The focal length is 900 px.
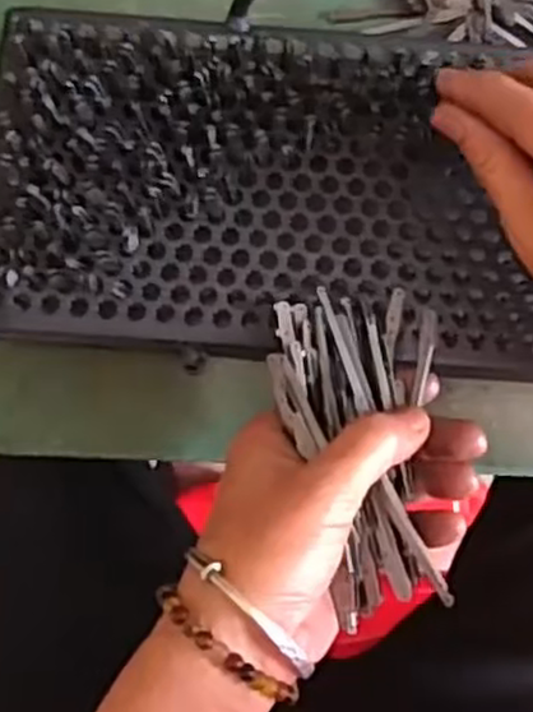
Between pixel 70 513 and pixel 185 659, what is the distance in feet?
0.83

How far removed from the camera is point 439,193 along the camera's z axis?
15.73 inches

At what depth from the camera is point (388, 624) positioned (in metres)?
0.51

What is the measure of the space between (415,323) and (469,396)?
0.08 m

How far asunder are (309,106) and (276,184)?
1.40 inches

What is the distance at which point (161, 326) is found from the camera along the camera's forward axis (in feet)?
1.20

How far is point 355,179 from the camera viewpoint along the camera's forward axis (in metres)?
0.38

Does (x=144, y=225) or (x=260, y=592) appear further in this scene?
(x=144, y=225)

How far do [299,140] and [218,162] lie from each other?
37 millimetres

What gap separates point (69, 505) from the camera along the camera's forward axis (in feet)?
1.77

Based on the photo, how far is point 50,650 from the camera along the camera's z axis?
0.53 meters

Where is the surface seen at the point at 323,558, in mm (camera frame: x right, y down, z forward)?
(20, 69, 318)

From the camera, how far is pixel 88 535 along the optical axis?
54.3 cm

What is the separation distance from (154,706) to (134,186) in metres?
0.20

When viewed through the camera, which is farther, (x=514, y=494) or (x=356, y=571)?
(x=514, y=494)

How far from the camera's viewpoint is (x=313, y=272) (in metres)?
0.37

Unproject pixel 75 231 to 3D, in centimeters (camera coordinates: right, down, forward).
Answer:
(-7.8, -5.2, 36.4)

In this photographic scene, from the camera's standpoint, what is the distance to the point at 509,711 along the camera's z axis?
45.0 cm

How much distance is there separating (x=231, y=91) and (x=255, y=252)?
0.07 metres

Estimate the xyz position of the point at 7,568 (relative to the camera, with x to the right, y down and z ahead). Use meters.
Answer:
(-0.148, 0.120, 0.524)

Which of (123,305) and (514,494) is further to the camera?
(514,494)

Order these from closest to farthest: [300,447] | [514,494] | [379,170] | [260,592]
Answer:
[260,592]
[300,447]
[379,170]
[514,494]

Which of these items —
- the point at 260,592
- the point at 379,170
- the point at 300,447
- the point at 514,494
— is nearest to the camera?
the point at 260,592
